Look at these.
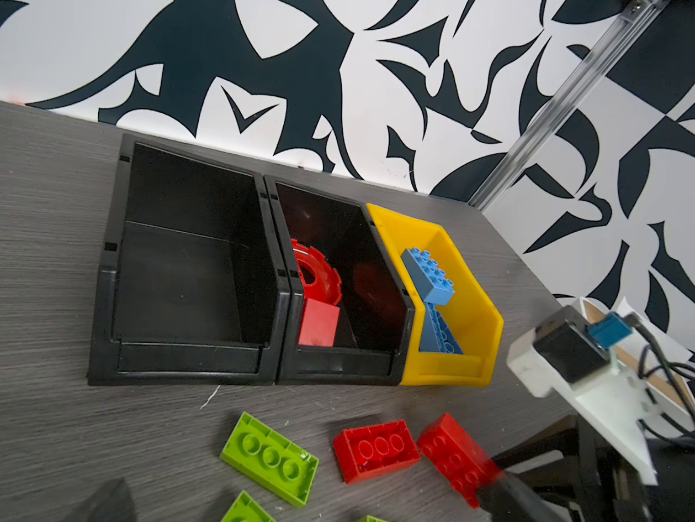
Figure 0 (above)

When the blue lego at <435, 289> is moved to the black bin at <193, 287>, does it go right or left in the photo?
Left
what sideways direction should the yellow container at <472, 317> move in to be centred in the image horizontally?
Left
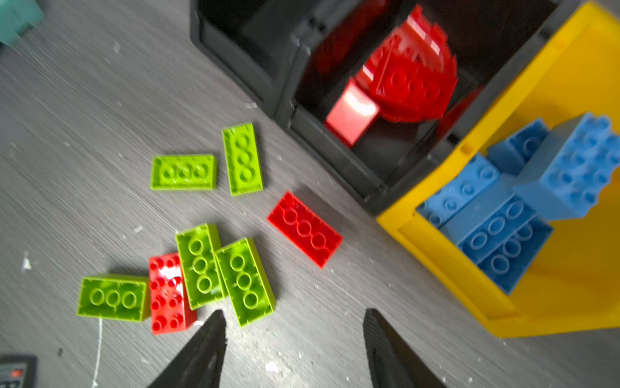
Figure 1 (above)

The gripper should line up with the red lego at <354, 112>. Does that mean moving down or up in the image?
Up
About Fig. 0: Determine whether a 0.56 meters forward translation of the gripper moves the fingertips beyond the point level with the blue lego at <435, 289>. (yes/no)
Yes
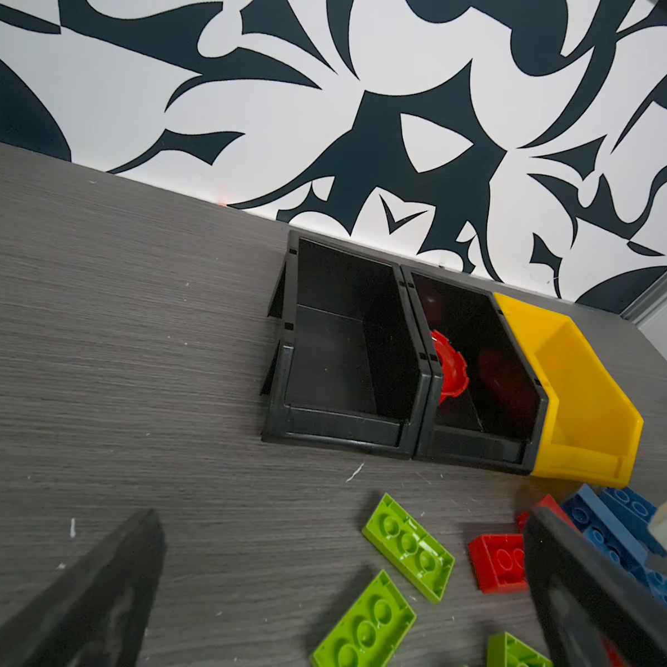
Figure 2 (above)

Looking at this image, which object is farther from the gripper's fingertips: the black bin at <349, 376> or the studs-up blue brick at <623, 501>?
The studs-up blue brick
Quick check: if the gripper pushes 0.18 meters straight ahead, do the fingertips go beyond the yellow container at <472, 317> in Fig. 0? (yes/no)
No
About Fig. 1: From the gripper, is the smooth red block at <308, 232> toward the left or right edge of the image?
Right
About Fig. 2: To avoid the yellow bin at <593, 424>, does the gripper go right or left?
Left
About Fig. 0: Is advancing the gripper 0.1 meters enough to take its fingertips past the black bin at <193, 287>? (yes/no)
No
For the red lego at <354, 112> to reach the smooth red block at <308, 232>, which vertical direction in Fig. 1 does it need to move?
Down
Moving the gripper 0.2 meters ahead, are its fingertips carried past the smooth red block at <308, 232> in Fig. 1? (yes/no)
Yes
